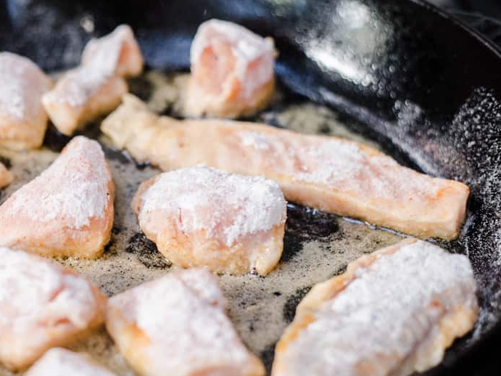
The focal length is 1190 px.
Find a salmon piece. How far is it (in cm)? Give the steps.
Location: (297, 168)
Edge pixels: (107, 118), (465, 213)
Apparent span = √((465 - 107)² + (213 - 118)²) = 370 px
Physical span ≈ 12.0 cm
Depth = focal length × physical span / apparent span = 1190 × 12.0 / 370 = 38.6 cm
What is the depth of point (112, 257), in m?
0.37
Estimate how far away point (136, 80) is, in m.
0.45
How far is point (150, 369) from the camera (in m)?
0.32
